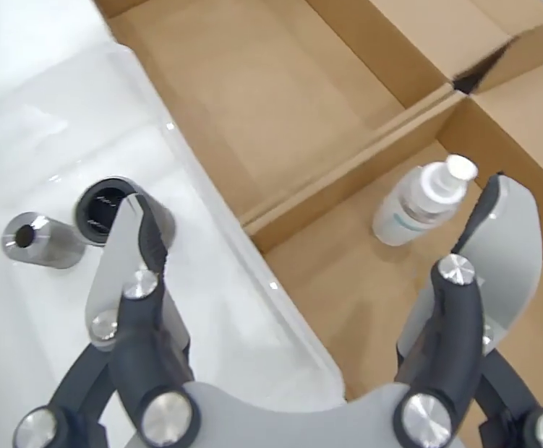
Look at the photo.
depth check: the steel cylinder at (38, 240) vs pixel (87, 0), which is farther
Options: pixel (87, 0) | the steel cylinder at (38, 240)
pixel (87, 0)
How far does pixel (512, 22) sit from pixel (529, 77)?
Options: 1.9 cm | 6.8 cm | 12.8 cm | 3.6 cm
12.8 cm
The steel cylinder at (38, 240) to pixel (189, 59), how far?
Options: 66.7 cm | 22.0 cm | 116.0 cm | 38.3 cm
22.0 cm
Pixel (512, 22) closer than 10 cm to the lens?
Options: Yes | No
No
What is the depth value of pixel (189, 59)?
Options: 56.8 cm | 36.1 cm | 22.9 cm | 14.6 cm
36.1 cm
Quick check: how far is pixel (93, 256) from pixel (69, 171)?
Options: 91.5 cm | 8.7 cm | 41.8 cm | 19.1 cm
8.7 cm
